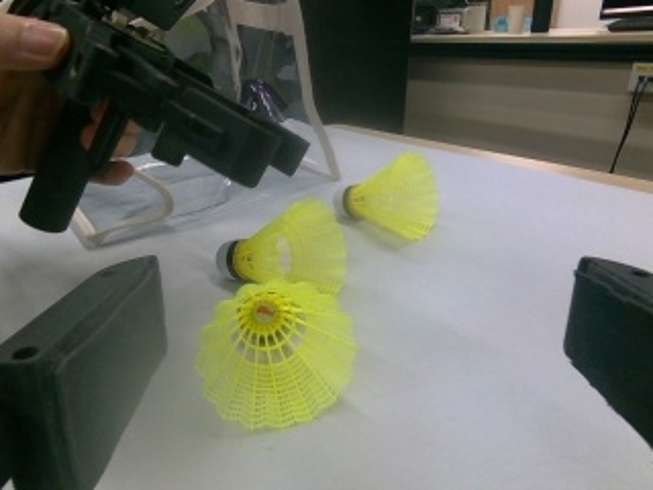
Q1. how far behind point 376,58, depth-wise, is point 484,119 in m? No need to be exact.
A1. about 0.37 m

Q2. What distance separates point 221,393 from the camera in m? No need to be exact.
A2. about 0.18 m

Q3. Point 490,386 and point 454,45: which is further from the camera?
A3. point 454,45

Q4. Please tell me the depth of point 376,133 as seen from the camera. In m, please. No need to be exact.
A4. about 0.62 m

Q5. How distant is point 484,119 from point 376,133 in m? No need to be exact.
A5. about 1.26 m

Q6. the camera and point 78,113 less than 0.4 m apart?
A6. yes

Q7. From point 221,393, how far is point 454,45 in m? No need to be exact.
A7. about 1.81 m

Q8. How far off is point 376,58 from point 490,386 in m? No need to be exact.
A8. about 1.31 m

